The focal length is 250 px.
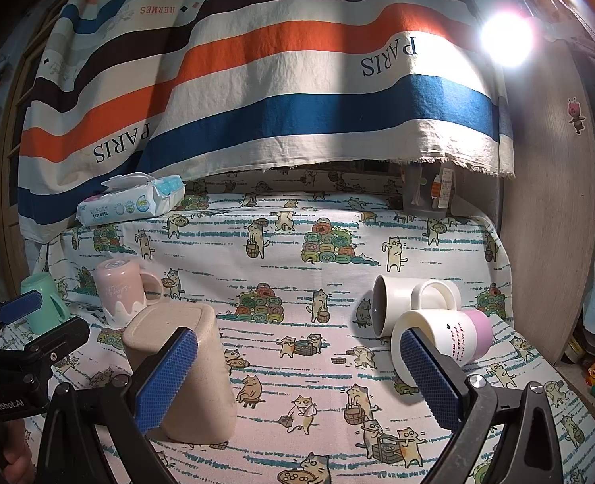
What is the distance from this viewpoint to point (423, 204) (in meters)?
0.322

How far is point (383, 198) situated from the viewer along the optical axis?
16.72 inches

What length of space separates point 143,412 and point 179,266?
1.079ft

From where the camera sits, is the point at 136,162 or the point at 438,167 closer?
the point at 438,167

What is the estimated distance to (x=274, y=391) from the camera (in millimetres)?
206

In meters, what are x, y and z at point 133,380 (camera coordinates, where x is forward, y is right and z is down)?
(0.061, -0.059, 0.048)

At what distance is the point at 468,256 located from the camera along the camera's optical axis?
1.073 ft

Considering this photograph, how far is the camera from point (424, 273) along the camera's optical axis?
33.3cm

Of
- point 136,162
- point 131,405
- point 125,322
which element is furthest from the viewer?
point 136,162

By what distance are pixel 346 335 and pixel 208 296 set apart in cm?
21.8

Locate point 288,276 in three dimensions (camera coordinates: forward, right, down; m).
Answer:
(0.346, -0.012, 0.049)

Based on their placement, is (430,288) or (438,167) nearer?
(430,288)

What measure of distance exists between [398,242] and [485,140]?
20.5 cm

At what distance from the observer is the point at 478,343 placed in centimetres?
18.9

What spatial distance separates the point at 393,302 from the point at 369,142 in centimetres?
23.6

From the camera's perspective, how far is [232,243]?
0.341m

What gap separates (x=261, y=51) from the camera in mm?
296

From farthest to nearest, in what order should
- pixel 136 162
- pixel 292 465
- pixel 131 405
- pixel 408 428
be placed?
pixel 136 162 → pixel 408 428 → pixel 292 465 → pixel 131 405

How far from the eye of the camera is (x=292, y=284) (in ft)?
1.140

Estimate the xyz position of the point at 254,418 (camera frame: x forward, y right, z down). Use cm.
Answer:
(16.9, -3.8, 15.3)

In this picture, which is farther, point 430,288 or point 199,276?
point 199,276

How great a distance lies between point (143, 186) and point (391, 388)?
0.436m

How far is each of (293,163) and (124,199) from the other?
0.921 feet
